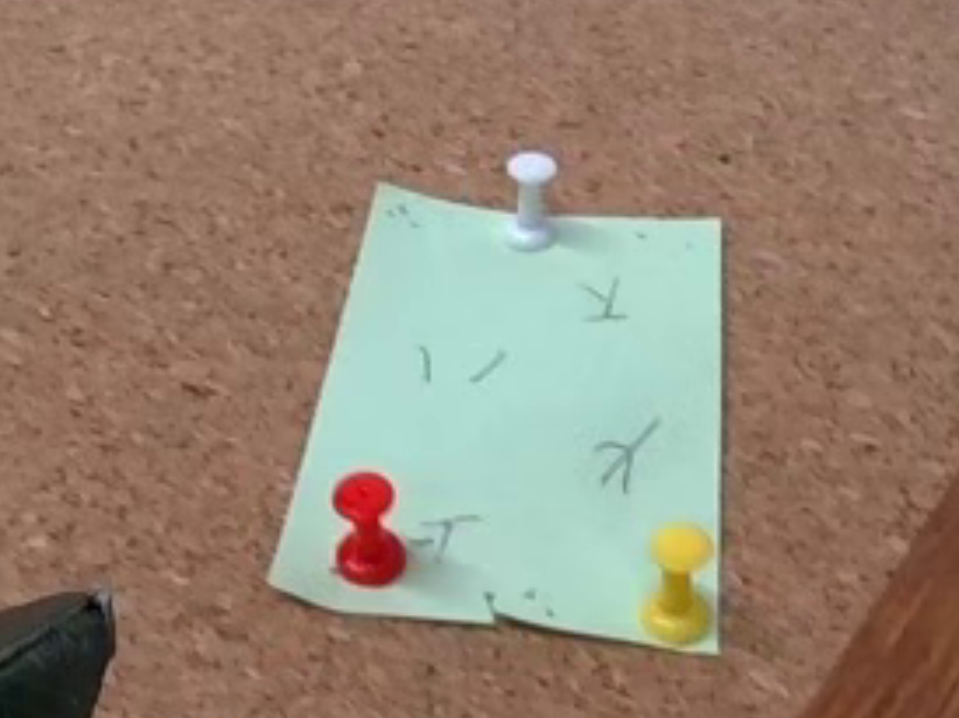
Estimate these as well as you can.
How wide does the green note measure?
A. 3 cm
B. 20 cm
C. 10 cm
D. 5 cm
D
